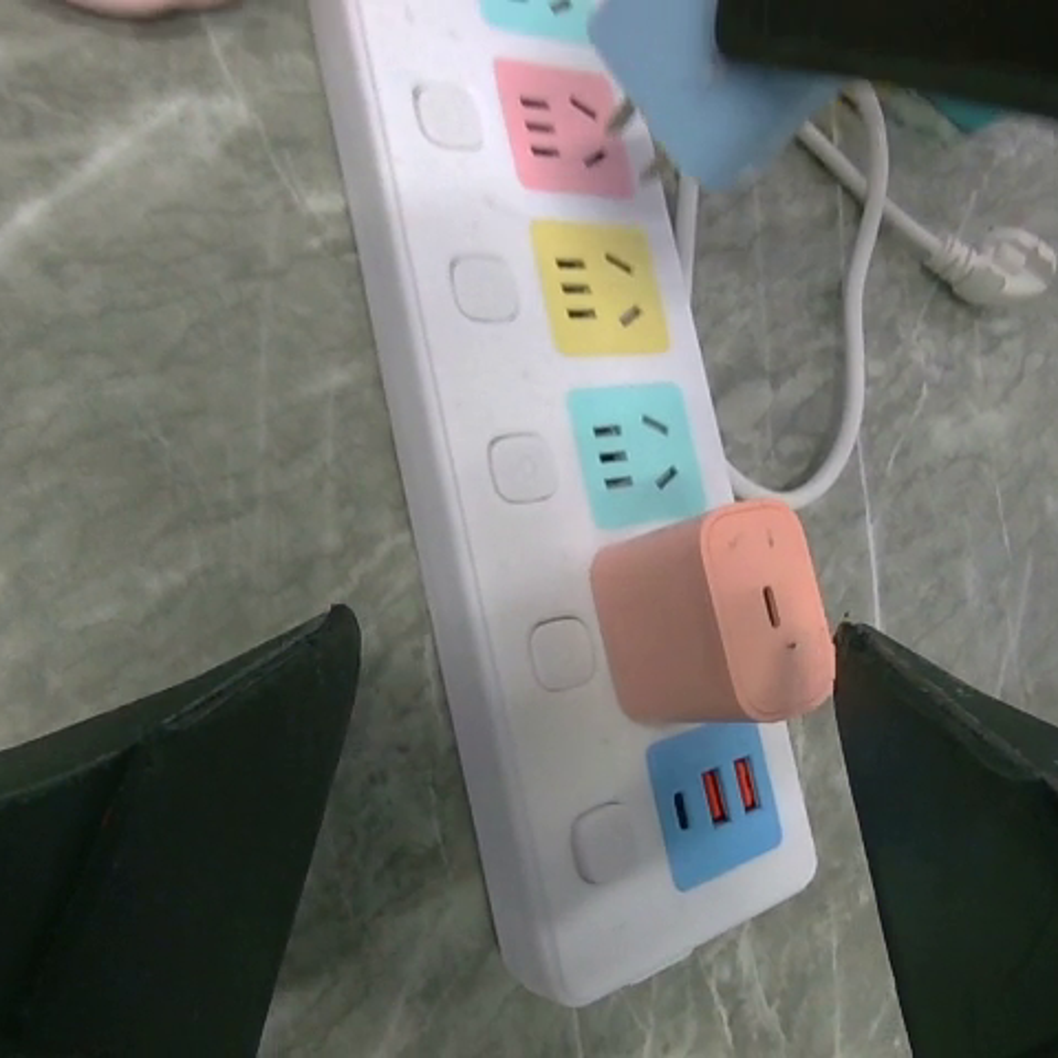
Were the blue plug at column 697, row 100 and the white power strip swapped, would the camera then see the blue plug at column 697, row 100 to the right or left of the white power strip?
left
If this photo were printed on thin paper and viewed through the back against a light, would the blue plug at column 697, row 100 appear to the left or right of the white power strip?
left
